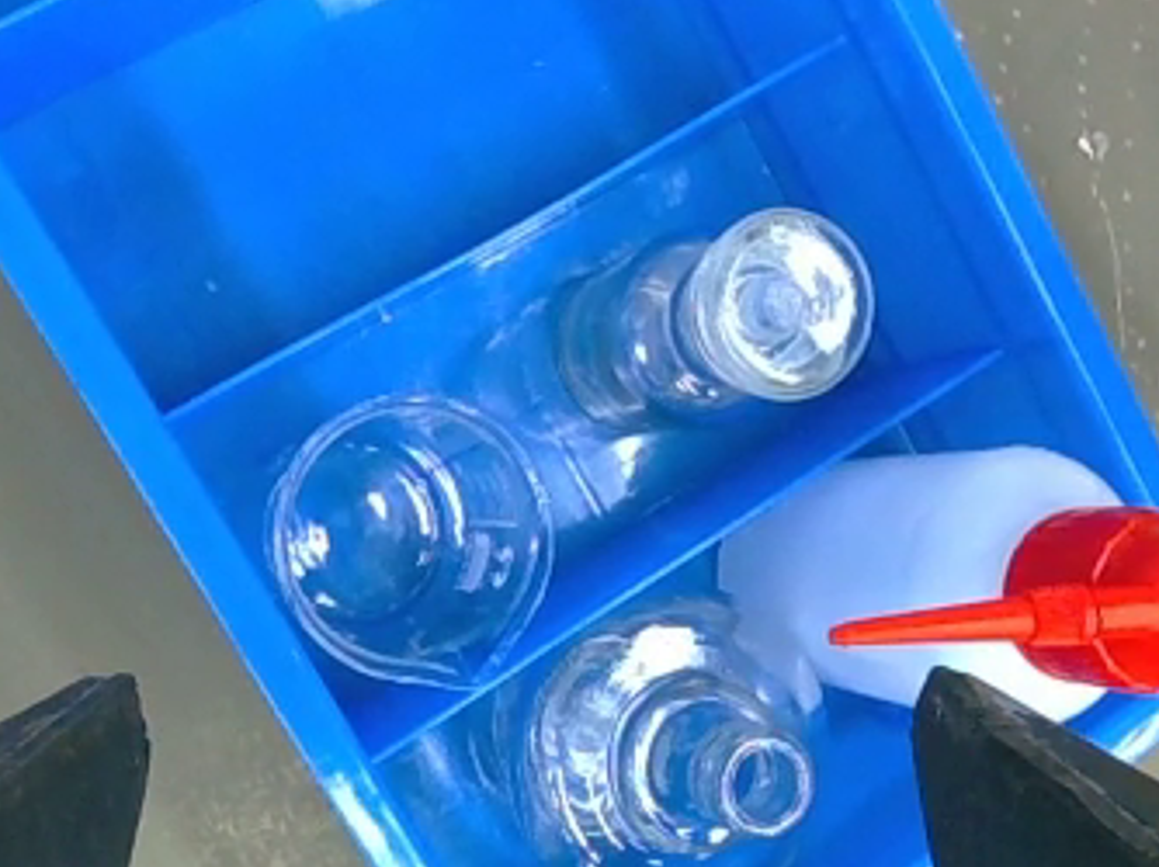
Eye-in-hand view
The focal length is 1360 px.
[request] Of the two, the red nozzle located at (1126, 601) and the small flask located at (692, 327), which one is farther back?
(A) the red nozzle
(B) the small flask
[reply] (B)
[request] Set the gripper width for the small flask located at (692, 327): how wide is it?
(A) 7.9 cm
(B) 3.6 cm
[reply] (B)
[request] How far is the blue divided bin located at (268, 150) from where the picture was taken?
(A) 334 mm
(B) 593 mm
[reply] (A)
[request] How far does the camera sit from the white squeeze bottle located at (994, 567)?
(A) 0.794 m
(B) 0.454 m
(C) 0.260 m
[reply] (C)
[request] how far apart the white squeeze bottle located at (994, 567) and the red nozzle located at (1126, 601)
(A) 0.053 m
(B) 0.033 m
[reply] (B)
